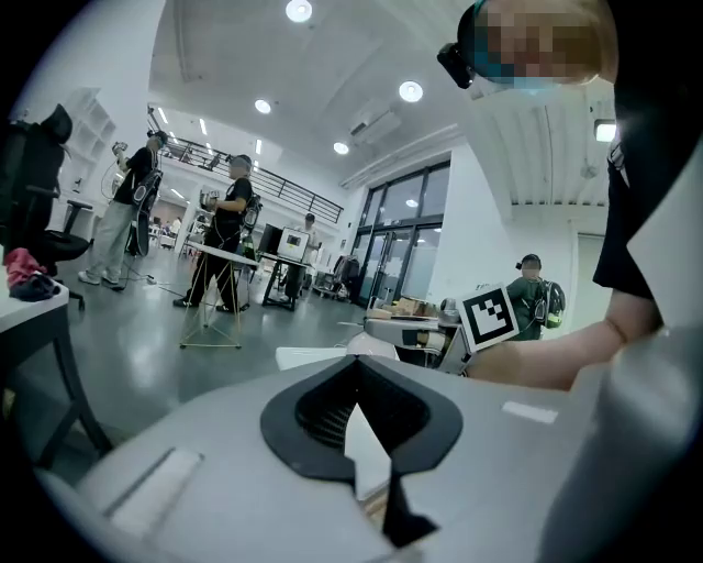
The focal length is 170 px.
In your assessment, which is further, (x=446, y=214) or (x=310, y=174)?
(x=310, y=174)

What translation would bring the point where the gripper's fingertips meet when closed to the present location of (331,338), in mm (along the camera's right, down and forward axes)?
(-282, 671, 1789)

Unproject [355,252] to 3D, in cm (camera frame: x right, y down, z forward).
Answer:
(4.1, -85.9, 560.6)

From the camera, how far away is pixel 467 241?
259.7 centimetres

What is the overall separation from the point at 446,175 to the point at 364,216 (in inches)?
117.25

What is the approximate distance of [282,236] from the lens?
7.511ft

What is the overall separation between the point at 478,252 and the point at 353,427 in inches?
122.09

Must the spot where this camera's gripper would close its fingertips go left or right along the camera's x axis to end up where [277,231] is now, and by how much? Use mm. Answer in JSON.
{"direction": "left", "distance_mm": 1254}

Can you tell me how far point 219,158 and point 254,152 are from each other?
1332 mm

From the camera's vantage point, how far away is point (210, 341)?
95.3 centimetres

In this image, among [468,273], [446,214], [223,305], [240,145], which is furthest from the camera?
[240,145]

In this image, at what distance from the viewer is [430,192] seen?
388.2cm

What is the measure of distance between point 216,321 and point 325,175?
6290 mm

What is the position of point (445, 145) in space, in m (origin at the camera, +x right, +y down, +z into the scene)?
(2.306, -3.336, 3.223)

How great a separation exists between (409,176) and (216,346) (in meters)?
5.726

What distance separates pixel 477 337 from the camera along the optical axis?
0.511 feet

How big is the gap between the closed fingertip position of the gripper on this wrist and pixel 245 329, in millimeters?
1672

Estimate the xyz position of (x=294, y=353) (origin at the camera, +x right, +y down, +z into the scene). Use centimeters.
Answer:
(-16.9, 21.7, 43.4)

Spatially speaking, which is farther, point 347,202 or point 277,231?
point 347,202

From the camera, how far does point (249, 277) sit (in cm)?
376.4

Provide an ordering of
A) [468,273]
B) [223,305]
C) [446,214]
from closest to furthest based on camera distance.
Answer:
[223,305] < [468,273] < [446,214]

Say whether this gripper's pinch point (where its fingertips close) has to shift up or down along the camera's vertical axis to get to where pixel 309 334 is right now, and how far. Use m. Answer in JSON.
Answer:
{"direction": "down", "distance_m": 0.597}

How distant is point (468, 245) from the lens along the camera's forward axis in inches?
101.13

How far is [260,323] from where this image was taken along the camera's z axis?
5.265 feet

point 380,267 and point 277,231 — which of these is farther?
point 380,267

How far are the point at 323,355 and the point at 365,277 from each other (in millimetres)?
4567

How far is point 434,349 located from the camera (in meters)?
0.189
